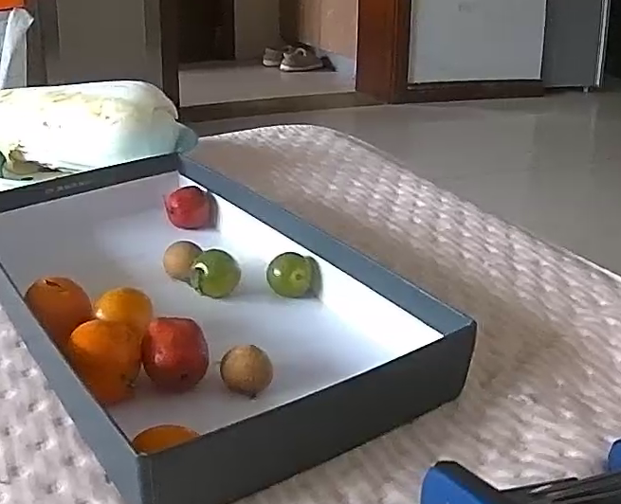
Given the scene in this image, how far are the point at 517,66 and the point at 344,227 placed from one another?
115.76 inches

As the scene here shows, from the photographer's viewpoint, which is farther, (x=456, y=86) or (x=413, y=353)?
(x=456, y=86)

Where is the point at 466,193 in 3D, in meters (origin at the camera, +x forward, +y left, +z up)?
(2.095, -0.472, 0.177)

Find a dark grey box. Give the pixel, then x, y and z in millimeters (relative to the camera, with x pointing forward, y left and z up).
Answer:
(290, 456), at (285, 7, -84)

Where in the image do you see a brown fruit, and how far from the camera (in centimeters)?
(246, 369), 33.3 centimeters

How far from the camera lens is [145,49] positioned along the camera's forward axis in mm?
2288

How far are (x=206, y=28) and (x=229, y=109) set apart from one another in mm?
1040

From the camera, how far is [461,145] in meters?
2.538

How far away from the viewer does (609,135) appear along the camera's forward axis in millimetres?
2848

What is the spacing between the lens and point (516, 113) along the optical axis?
9.941ft

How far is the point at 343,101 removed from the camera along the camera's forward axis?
2959mm

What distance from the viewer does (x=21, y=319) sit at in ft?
1.166

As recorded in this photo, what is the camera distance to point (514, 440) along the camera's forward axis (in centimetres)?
30.9

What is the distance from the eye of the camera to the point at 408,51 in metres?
2.846

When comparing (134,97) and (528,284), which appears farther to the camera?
(134,97)

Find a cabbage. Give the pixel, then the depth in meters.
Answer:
(72, 125), 0.564 meters

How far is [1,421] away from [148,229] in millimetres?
224

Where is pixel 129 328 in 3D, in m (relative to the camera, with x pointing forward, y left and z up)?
(0.330, 0.086, -0.036)

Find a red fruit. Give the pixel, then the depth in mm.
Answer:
[174, 353], 325 mm

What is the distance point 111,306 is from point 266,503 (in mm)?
135

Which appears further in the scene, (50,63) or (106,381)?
(50,63)
